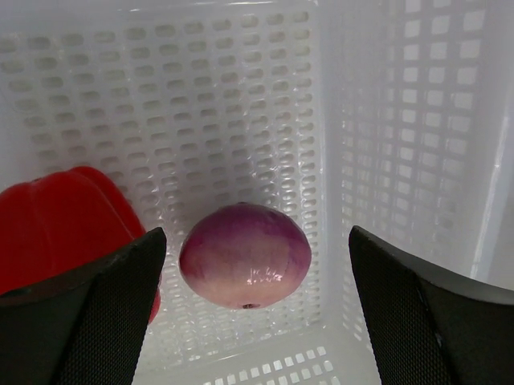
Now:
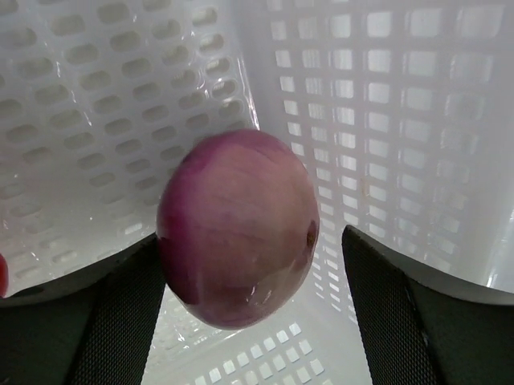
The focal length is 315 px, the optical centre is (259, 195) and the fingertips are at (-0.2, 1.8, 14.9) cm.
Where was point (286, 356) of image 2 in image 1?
[300, 373]
